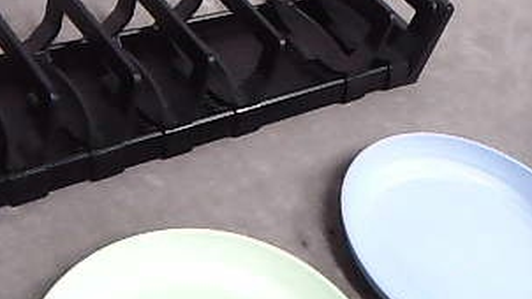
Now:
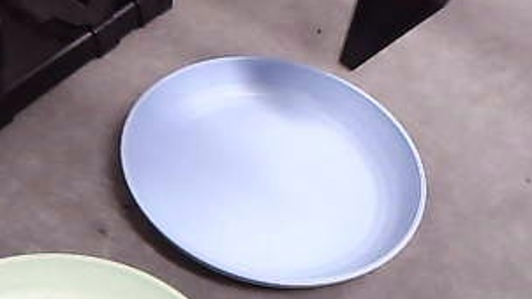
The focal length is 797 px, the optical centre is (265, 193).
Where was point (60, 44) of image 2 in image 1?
[314, 82]
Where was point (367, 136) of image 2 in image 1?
out of view
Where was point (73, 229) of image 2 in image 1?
[281, 234]
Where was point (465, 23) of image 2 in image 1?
out of view
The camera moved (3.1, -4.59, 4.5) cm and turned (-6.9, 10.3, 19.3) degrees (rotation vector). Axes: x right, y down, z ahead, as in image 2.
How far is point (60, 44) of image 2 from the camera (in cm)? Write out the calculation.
Match in image 1: (314, 82)
Lens distortion: small
With the camera's turn undone = (314, 82) rotated by (6.9, -10.3, -19.3) degrees = (115, -4)
Disparity in x = 115 - 60 = 55 px
Pixels from centre = 115 - 265 = -150 px
Depth = (focal length · move right - pixels from centre · move ahead) / disparity = (797 · 3.1 - (-150) · 4.5) / 55 = (2470.7 - (-675)) / 55 = 3145.7 / 55 = 57.2 cm
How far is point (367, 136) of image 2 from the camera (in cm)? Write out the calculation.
Match in image 1: out of view, so can't triangulate
Depth ≈ 56.4 cm
